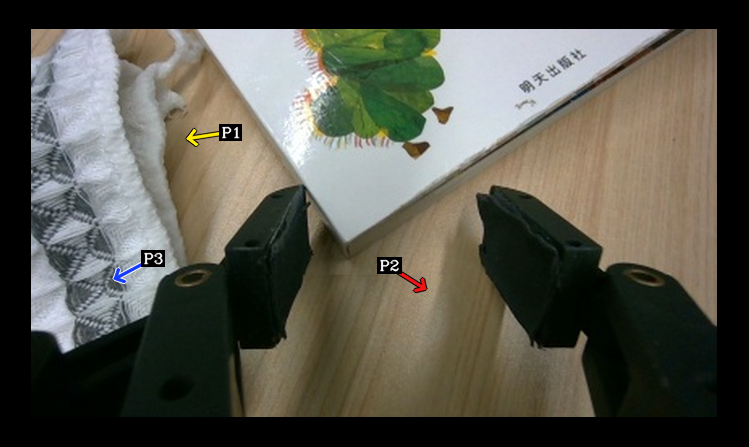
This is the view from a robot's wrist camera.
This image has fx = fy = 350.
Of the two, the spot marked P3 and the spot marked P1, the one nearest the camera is the spot marked P3.
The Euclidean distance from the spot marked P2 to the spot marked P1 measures 94 millimeters.
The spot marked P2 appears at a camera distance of 104 millimeters.
